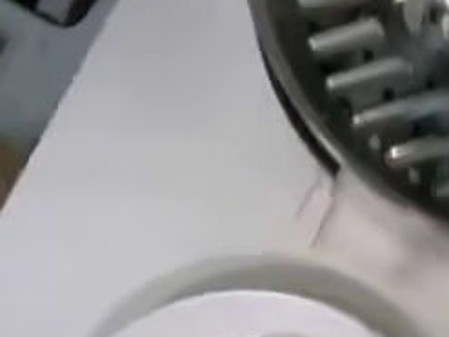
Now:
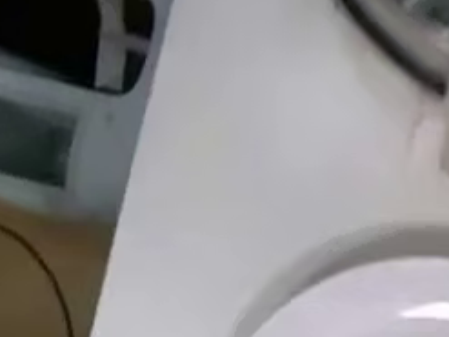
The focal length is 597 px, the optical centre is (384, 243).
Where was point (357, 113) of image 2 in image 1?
[276, 144]
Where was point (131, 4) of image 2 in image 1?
out of view
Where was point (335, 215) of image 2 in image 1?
[231, 233]
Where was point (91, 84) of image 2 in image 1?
[33, 6]
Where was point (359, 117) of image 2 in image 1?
[277, 148]
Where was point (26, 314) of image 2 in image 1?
out of view
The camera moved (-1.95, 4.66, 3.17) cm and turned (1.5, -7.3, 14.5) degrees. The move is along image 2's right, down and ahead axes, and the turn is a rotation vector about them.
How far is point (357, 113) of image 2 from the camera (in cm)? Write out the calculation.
In image 1: (276, 144)
Lens distortion: small
Corrected for the turn = (276, 144) rotated by (-1.5, 7.3, -14.5) degrees = (334, 181)
Shift in y = 181 − 113 = 68 px
Pixels from centre = 181 − 243 = -62 px
Depth = (focal length × move down − pixels from centre × move ahead) ÷ shift = (597 × 4.66 − (-62) × 3.17) ÷ 68 = (2782.02 − (-196.54)) ÷ 68 = 2978.56 ÷ 68 = 43.8 cm
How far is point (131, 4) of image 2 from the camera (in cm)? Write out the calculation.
In image 1: out of view, so can't triangulate
Estimated depth ≈ 93.4 cm
